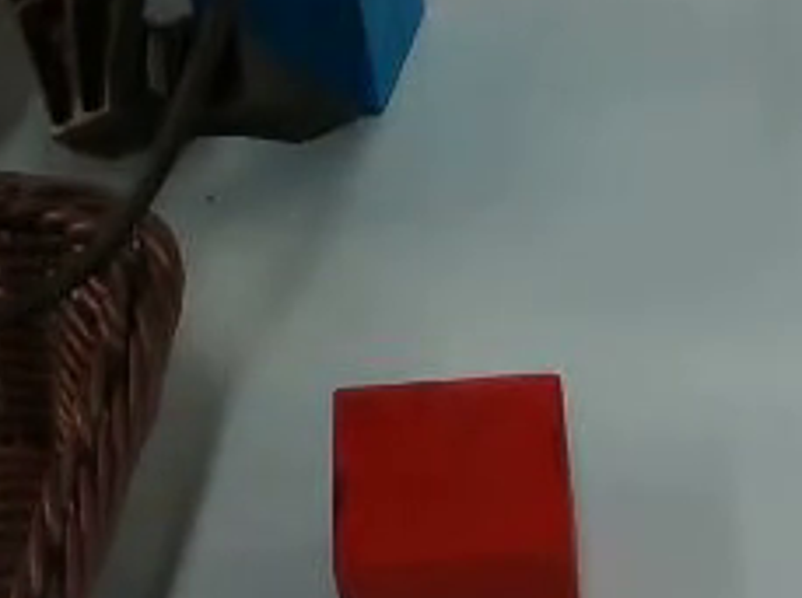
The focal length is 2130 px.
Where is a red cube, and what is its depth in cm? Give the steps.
Pixel: (453, 470)
Endpoints: (338, 545), (572, 527)
Apparent size = √((572 − 338)² + (545 − 527)²) = 235 px
Actual size ≈ 4.8 cm
Depth = focal length × actual size ÷ apparent size = 2130 × 4.8 ÷ 235 = 43.5 cm
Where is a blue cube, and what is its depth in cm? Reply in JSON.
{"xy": [334, 5], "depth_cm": 56.1}
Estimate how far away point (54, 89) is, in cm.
50.1
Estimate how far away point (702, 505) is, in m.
0.50
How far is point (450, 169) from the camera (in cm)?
57.6
